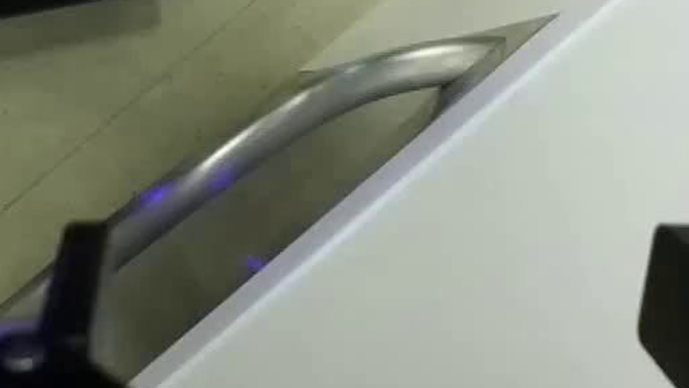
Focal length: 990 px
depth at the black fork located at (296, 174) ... Not found.
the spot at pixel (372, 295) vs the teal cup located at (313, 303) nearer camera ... No teal cup in this image.
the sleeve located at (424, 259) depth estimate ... No sleeve in view.
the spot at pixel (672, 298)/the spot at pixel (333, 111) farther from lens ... The spot at pixel (333, 111).
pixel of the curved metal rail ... (318, 107)
